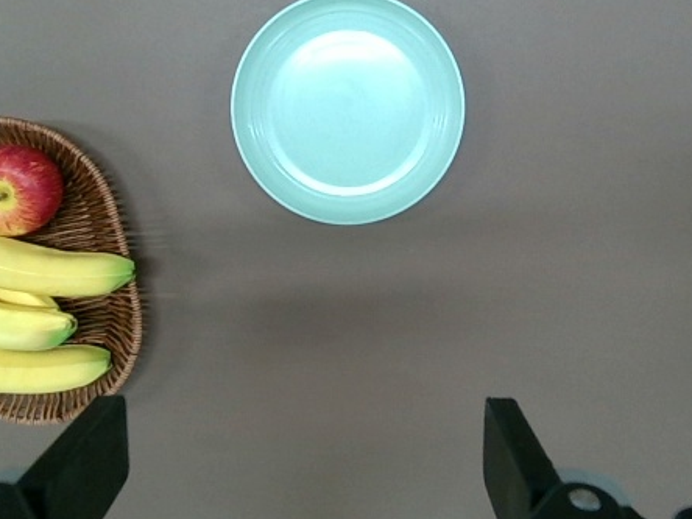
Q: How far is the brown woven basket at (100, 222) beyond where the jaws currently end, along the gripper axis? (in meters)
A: Looks like 0.366m.
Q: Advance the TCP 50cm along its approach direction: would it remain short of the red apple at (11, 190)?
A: no
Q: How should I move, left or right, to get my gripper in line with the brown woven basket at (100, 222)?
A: Left for the brown woven basket at (100, 222).
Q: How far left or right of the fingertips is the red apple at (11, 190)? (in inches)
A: Roughly 10.1in left for the red apple at (11, 190).
